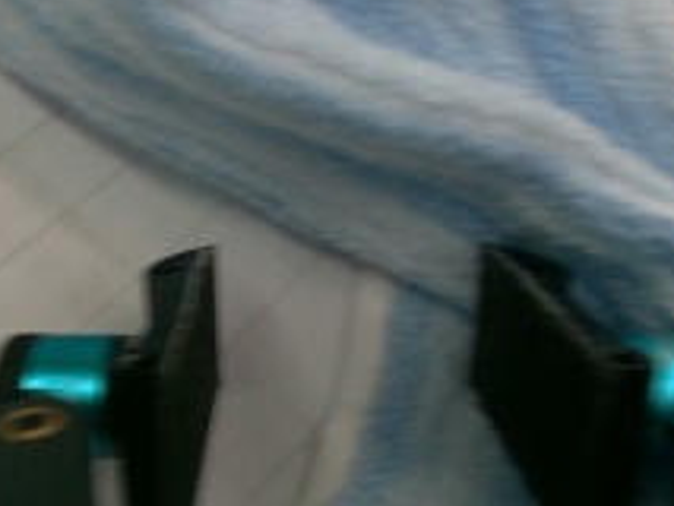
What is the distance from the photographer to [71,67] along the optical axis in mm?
130

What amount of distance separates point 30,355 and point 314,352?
51mm

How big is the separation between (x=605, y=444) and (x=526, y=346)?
16 millimetres

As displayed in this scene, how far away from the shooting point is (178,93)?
0.12m

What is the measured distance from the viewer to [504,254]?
0.10 metres

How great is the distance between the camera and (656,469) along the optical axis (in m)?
0.08

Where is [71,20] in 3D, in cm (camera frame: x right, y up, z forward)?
(-4.9, 4.3, 12.3)

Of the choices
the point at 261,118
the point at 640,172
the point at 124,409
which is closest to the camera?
the point at 124,409

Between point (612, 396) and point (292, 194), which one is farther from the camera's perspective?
point (292, 194)

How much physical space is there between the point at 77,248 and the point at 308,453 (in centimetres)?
5.3

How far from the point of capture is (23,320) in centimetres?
11.1

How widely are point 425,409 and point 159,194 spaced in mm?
63

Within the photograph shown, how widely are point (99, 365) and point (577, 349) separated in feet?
0.18

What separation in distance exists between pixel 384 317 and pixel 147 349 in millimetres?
52

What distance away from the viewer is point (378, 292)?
0.12 m

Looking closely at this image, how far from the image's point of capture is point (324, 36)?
11.4cm

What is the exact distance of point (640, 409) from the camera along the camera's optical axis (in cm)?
7.5

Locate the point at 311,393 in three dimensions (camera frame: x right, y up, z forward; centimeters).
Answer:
(-0.4, -2.3, 11.0)

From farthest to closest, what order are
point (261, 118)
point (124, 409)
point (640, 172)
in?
point (261, 118), point (640, 172), point (124, 409)

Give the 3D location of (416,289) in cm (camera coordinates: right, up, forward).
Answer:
(1.3, -0.6, 12.1)

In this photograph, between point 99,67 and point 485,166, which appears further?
point 99,67

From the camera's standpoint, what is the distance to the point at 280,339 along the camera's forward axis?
114mm

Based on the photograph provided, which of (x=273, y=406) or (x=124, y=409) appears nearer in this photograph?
(x=124, y=409)
